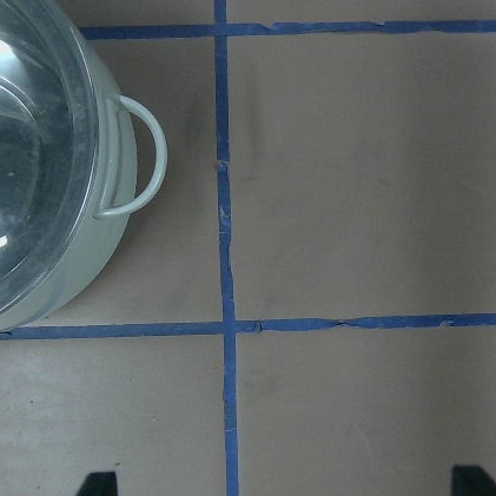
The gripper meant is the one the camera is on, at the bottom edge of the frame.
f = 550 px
| measured fingertip distance to the pot handle located at (137, 108) | 232 millimeters |
